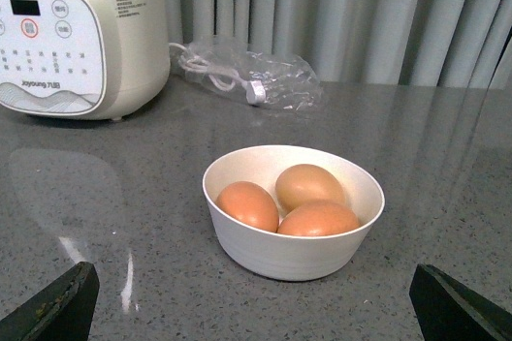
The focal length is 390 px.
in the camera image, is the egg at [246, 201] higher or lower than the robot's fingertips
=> Higher
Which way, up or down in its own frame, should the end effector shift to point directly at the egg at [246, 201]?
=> Down
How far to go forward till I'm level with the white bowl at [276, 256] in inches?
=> 3.9in
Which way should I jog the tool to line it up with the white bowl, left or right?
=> Right
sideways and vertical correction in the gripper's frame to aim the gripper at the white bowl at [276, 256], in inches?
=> 1.1in right, 3.0in down
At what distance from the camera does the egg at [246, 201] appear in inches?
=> 9.8in
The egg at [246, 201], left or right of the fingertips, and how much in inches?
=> 0.4in right
